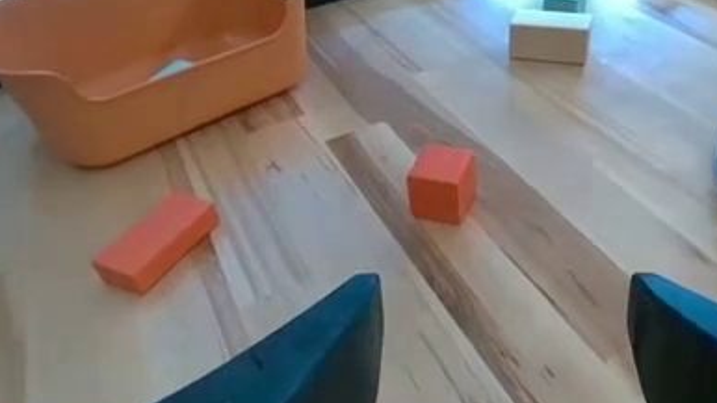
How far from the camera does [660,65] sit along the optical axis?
430mm

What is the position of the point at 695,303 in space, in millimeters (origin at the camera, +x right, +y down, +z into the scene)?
(50, 15, 84)

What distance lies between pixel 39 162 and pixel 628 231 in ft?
1.255

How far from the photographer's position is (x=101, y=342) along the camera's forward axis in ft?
1.010

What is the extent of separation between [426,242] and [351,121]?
134 millimetres

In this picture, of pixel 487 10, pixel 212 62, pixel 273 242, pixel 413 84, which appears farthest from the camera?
pixel 487 10

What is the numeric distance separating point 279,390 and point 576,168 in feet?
1.056

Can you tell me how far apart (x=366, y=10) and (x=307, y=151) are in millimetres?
225

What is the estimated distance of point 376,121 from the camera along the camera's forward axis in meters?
0.423

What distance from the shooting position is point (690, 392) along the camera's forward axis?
0.253 ft

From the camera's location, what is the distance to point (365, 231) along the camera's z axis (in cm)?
33.9

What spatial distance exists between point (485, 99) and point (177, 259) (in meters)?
0.231

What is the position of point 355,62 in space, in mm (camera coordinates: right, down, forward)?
(0, -113, 496)

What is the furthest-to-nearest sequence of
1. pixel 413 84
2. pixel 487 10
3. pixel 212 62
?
pixel 487 10, pixel 413 84, pixel 212 62

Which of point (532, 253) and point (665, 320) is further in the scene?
point (532, 253)

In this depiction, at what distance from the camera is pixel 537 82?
1.424ft

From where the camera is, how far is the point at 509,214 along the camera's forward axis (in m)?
0.331

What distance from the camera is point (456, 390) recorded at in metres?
0.254

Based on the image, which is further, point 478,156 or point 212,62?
point 212,62

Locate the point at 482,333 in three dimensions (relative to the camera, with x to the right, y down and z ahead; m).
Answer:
(0.057, 0.061, 0.274)

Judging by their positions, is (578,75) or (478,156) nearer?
(478,156)

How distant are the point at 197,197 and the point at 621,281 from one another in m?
0.250

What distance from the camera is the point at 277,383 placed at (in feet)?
0.227
